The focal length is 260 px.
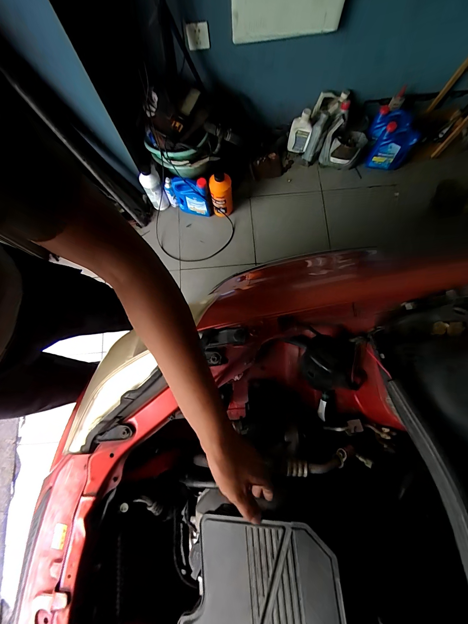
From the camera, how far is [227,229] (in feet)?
4.419

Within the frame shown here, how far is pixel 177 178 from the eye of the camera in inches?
45.84

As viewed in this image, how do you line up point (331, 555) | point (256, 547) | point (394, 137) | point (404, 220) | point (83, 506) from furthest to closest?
point (404, 220)
point (394, 137)
point (83, 506)
point (256, 547)
point (331, 555)

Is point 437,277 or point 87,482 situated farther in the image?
point 87,482

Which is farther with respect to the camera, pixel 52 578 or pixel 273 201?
pixel 273 201

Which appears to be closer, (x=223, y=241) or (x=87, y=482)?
(x=87, y=482)

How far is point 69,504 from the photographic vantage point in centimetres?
50.7

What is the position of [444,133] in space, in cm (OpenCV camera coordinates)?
(101.8, -86.5, 126.5)

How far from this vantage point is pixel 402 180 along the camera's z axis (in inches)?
49.48

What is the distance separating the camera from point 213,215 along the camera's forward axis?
4.393 ft

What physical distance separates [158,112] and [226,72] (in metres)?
0.292

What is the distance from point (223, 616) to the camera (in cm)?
39.5

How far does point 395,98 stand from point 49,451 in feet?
7.243

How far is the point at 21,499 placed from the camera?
1.181 meters

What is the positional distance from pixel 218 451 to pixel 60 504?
1.380 feet

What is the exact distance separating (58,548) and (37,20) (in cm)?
127.0

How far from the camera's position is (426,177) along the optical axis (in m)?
1.217

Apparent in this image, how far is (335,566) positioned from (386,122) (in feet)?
4.831

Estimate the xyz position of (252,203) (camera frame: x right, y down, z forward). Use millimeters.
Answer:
(97, -577, 1387)

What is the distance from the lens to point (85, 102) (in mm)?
910

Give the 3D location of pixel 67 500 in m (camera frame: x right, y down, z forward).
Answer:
(-0.325, 0.369, 0.511)

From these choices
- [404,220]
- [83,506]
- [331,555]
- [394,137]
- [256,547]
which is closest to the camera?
[331,555]

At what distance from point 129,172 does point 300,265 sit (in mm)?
1011
